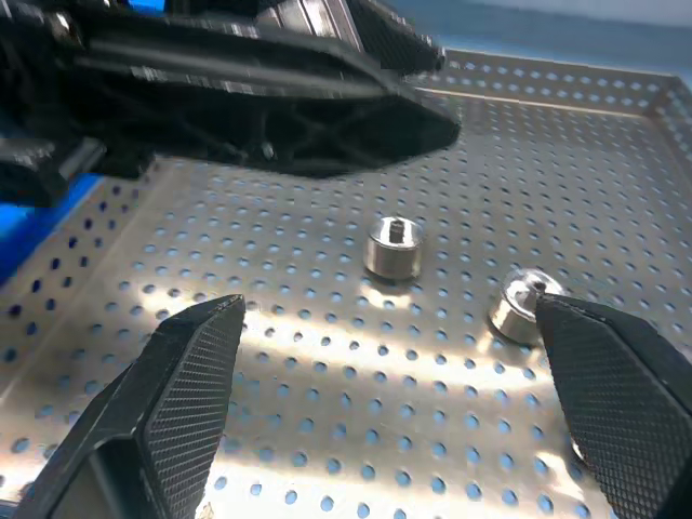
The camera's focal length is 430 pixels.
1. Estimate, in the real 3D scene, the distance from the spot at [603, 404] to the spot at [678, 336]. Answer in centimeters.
22.4 cm.
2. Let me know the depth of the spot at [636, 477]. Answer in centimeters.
6.7 cm.
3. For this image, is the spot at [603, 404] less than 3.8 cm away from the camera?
No.
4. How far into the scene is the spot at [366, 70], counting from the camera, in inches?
3.2 in.
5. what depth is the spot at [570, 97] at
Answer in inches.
16.6 in.
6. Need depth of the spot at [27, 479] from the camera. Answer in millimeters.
179 mm.
